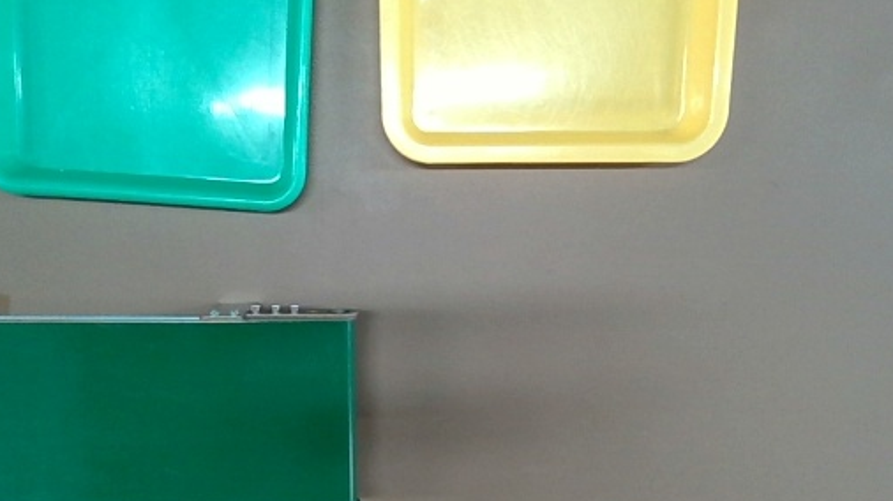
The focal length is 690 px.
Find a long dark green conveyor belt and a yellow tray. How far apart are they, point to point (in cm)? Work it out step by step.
Long dark green conveyor belt: pixel (97, 413), depth ≈ 51.5 cm
Yellow tray: pixel (555, 27), depth ≈ 52.9 cm
Difference across the image ≈ 46.0 cm
Depth difference = 52.9 - 51.5 = 1.4 cm
Total distance = √(difference across the image² + depth difference²) = √(46.0² + 1.4²) = 46.0 cm
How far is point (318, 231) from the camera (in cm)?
55.9
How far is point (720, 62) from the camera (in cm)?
51.5
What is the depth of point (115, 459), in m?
0.520
